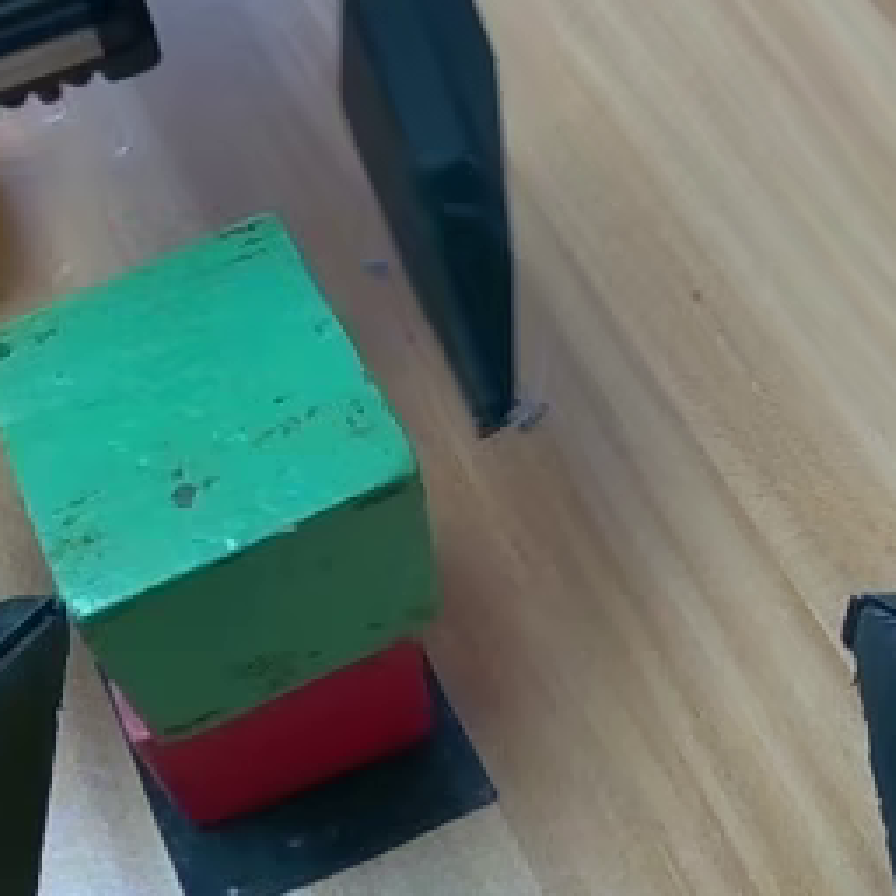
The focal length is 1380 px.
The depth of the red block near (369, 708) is 208 mm.
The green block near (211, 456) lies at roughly 158 mm from the camera.
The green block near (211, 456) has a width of 42 mm.
